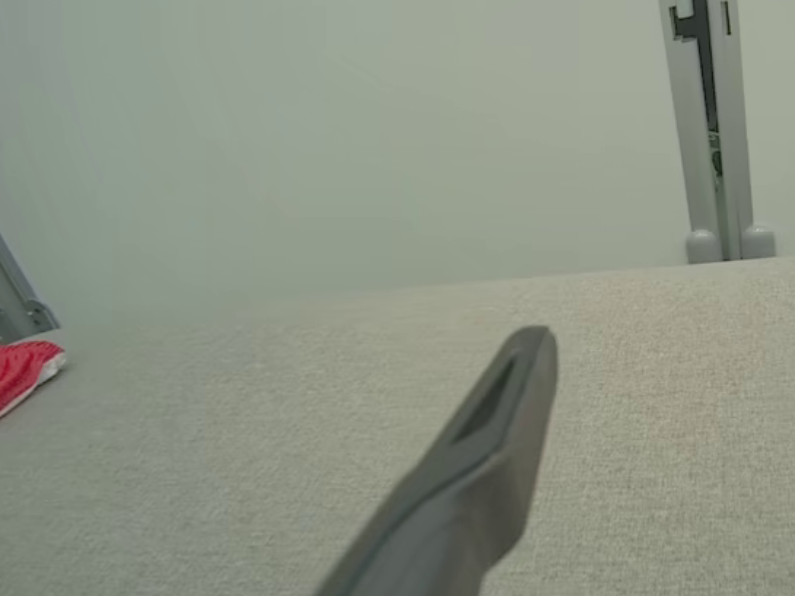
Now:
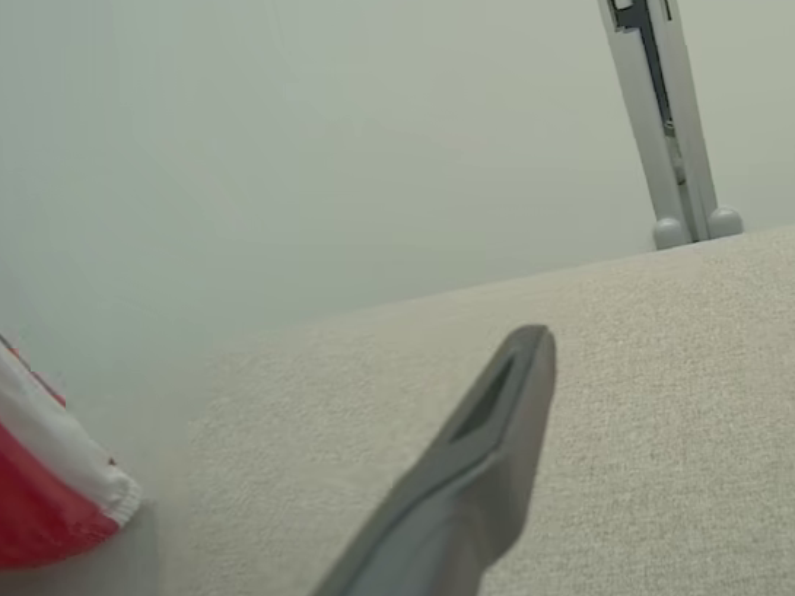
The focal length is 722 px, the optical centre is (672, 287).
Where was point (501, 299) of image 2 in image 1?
[536, 296]
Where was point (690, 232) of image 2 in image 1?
[723, 246]
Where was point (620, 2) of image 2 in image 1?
[682, 11]
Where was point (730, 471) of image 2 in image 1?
[768, 500]
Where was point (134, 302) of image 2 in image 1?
[165, 253]
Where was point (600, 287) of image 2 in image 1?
[641, 296]
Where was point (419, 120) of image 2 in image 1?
[467, 105]
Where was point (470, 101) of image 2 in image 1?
[520, 92]
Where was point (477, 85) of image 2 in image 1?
[529, 77]
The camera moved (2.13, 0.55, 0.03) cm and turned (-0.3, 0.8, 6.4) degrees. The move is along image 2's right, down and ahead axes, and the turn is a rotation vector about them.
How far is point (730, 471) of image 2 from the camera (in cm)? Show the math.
In image 1: (768, 500)
Lens distortion: small
Corrected for the turn = (768, 500) rotated by (0.3, -0.8, -6.4) degrees = (780, 484)
Parallax in x = 780 - 730 = 50 px
Pixels from centre = 780 - 672 = 108 px
Depth = (focal length * move right - pixels from centre * move ahead) / parallax = (722 * 2.13 - 108 * 0.03) / 50 = (1537.86 - 3.24) / 50 = 1534.62 / 50 = 30.7 cm
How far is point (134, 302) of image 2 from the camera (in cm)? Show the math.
In image 1: (165, 253)
Lens distortion: too large to triangulate
Depth ≈ 96.9 cm
